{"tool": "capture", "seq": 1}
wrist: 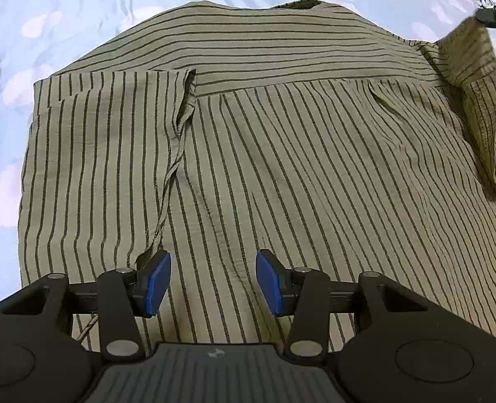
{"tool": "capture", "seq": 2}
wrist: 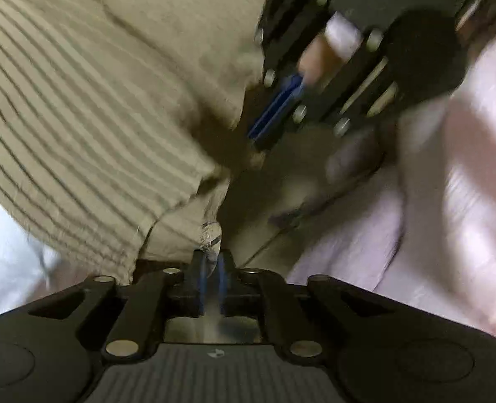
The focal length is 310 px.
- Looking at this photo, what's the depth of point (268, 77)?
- approx. 226 millimetres
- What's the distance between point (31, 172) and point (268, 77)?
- approx. 183 millimetres
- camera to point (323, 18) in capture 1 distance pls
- approx. 354 millimetres
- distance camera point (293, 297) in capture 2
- approx. 87 millimetres
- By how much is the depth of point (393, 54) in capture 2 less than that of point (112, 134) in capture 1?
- 112 millimetres
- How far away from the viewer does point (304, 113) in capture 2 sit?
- approx. 201 millimetres
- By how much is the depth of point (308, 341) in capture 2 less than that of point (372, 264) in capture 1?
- 184 millimetres
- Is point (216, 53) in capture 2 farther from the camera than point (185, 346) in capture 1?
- yes
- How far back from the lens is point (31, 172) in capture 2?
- approx. 170 millimetres
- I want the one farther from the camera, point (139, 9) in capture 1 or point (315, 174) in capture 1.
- point (139, 9) in capture 1
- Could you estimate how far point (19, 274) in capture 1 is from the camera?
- approx. 209 millimetres
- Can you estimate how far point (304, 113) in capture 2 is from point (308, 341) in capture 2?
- approx. 165 millimetres
